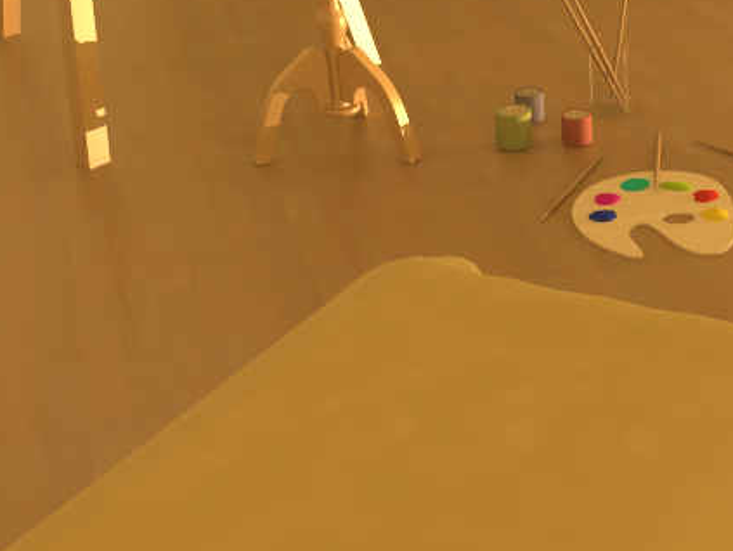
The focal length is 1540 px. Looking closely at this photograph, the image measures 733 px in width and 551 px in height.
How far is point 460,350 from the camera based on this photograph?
1.45 metres

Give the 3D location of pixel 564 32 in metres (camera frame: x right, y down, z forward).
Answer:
(0.48, -0.59, 3.70)

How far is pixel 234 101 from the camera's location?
11.3ft

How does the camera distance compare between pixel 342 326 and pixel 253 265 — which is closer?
pixel 342 326

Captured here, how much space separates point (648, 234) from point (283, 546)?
155cm

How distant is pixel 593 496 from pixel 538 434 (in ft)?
0.35

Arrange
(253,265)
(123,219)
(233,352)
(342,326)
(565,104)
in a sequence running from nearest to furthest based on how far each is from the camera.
(342,326) < (233,352) < (253,265) < (123,219) < (565,104)

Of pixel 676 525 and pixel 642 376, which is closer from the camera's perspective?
pixel 676 525

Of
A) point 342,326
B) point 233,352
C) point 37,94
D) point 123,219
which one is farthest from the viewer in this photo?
point 37,94

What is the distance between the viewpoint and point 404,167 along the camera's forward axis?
9.87 feet

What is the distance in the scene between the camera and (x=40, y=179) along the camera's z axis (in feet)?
10.2

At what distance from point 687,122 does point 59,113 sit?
138cm

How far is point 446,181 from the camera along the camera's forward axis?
293cm

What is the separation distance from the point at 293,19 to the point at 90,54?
37.5 inches

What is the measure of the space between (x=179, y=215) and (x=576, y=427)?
168 cm

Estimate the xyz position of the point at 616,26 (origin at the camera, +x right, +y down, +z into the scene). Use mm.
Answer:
(607, -606, 3699)

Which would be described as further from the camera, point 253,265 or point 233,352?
point 253,265

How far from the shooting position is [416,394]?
4.56 ft

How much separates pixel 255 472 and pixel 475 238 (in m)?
1.43

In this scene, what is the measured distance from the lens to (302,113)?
333 centimetres

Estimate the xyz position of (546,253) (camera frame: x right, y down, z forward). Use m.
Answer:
(0.31, -0.04, 2.60)

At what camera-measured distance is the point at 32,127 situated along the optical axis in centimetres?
340

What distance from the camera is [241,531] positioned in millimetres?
1227
